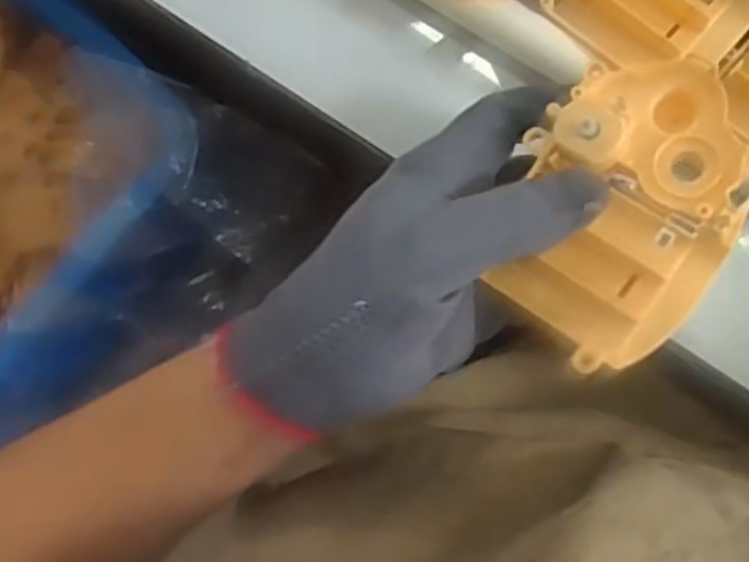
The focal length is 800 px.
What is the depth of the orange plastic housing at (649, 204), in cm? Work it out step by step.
Edge pixels: (619, 67), (619, 371)
True size ≈ 10.0 cm
Size in pixels = 371 - 67 = 304 px
Distance from the camera = focal length · true size / size in pixels = 800 · 10.0 / 304 = 26.3 cm
